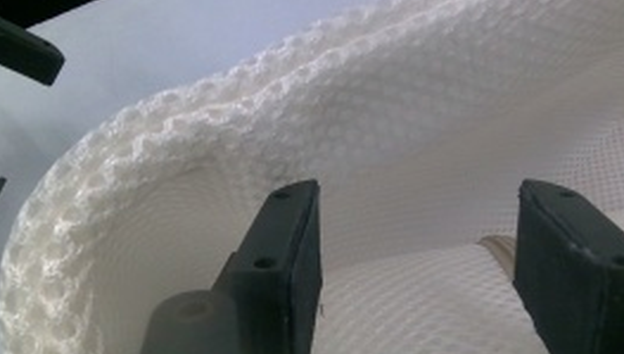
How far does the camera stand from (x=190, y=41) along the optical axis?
39.9 centimetres

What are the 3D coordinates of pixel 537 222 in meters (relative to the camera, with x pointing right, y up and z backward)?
(0.040, -0.008, -0.087)

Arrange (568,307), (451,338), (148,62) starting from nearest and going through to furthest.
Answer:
(568,307) → (451,338) → (148,62)

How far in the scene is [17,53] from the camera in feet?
0.968

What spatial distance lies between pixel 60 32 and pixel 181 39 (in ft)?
0.349

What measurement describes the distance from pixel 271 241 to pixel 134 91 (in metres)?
0.318

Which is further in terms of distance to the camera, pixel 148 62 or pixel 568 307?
pixel 148 62

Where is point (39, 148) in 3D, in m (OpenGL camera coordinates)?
(-0.171, 0.018, -0.348)

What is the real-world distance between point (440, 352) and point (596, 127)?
15.3 centimetres

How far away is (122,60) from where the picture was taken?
39.7cm

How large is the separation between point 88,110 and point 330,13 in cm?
18.3

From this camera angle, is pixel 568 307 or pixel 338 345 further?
pixel 338 345

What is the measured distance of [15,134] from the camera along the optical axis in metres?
0.362

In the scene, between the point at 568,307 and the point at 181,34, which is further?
the point at 181,34

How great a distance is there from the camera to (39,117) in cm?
37.0

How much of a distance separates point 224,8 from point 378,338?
301mm

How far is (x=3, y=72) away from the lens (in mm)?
411

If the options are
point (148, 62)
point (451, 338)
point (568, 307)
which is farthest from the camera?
point (148, 62)

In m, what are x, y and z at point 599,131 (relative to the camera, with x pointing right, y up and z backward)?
(0.158, 0.025, -0.267)

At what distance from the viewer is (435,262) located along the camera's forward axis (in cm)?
24.7

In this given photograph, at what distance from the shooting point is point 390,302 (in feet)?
0.764

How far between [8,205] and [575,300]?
328 millimetres

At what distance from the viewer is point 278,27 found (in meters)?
0.391
